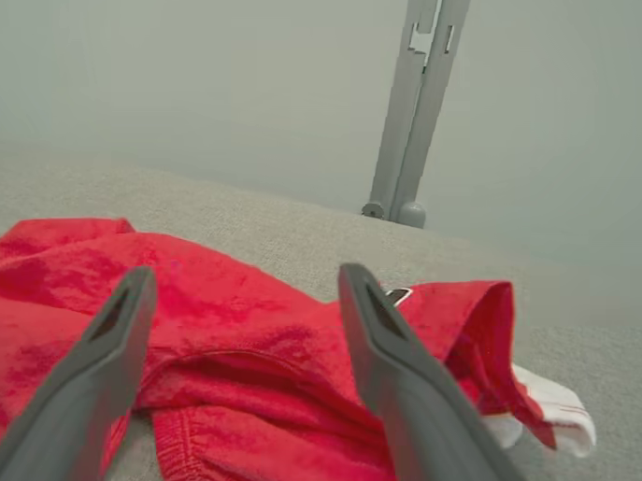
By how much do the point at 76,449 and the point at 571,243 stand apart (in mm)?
777

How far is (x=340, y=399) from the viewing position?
0.686 feet

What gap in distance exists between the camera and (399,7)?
631mm

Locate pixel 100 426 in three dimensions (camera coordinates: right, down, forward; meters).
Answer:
(-0.036, 0.031, 0.071)

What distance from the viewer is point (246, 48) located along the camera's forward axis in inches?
27.45

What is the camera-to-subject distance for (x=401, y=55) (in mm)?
658

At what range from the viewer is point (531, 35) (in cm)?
62.2

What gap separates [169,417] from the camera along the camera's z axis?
0.668 feet

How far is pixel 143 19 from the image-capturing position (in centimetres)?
70.9

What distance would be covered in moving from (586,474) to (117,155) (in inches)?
33.16

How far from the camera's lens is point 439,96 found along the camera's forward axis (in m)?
0.683

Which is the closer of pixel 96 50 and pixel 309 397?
pixel 309 397

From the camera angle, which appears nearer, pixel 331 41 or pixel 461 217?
pixel 331 41

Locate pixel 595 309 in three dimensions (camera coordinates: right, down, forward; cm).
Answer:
(19.5, 5.0, 37.3)

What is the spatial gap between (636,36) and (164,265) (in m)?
0.612

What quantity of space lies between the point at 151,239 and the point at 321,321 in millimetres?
131

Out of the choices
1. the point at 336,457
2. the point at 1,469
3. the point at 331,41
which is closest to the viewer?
the point at 1,469

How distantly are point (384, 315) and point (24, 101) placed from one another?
1.008 m

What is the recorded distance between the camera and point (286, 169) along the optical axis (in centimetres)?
77.8

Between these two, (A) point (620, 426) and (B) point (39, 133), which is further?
(B) point (39, 133)

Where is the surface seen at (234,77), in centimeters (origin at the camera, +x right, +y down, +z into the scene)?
(-13.7, -25.9, 72.3)

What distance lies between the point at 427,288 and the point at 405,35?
0.509 m

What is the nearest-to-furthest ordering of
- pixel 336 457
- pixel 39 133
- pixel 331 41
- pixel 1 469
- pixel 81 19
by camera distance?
1. pixel 1 469
2. pixel 336 457
3. pixel 331 41
4. pixel 81 19
5. pixel 39 133
